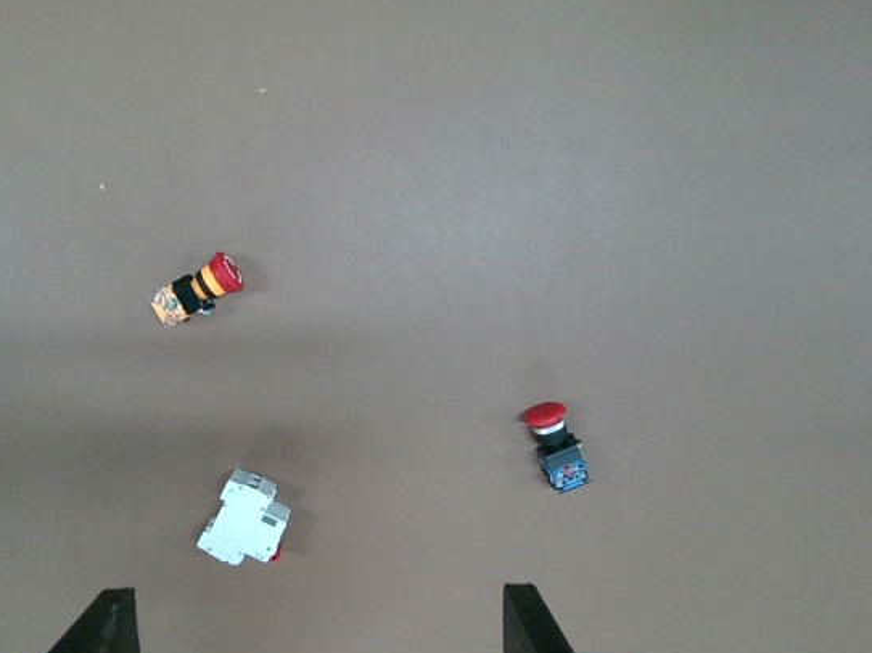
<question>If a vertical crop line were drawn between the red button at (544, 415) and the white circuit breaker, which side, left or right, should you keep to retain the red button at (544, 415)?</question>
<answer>right</answer>
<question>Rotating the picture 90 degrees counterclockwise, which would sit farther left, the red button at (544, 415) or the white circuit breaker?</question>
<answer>the red button</answer>
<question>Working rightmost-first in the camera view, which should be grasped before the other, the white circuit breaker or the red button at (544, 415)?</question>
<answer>the red button</answer>
